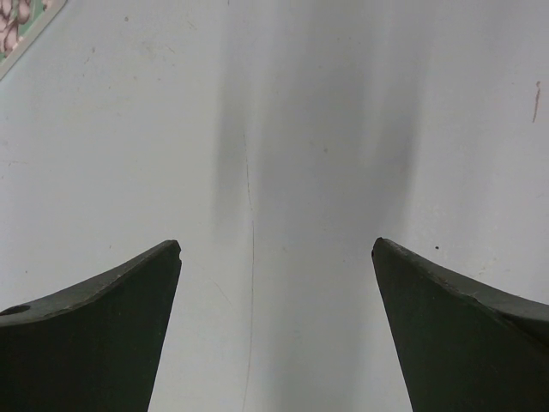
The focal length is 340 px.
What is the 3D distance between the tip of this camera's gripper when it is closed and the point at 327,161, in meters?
0.124

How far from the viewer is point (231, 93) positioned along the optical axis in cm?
27.8

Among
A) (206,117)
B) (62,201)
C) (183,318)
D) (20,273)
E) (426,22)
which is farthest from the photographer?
(20,273)

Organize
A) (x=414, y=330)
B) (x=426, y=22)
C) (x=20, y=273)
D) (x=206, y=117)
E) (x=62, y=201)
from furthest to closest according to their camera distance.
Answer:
(x=20, y=273) → (x=62, y=201) → (x=206, y=117) → (x=426, y=22) → (x=414, y=330)

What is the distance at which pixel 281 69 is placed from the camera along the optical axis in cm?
26.3

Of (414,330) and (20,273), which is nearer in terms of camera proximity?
(414,330)

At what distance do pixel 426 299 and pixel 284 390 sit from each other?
0.228 meters

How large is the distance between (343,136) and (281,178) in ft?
0.190

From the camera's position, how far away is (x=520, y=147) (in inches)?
8.47

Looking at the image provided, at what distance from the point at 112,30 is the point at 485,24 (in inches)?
12.29

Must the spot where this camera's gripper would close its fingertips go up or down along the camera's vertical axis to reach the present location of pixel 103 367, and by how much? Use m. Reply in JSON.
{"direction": "down", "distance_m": 0.024}

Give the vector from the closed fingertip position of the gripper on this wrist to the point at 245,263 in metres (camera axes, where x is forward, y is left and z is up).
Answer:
(0.135, 0.026, -0.030)

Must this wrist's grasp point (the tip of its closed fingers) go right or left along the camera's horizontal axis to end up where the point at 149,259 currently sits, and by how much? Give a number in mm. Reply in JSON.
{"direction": "left", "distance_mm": 44}

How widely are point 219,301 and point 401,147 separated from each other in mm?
197

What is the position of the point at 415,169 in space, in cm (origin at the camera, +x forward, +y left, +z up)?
(23.6, -9.7, 2.7)

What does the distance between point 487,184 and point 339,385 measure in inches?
7.34

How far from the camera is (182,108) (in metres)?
0.294

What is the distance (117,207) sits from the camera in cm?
32.6

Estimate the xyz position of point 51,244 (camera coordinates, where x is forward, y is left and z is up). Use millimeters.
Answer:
(360, 245, -39)

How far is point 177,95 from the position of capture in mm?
296

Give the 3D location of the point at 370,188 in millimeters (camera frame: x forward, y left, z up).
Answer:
(247, -67, 14)

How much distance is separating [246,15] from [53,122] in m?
0.233

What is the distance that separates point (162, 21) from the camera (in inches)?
11.64

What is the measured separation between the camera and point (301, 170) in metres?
0.263

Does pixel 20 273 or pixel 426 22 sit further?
pixel 20 273

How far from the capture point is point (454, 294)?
0.083 meters

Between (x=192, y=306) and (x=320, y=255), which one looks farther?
(x=192, y=306)
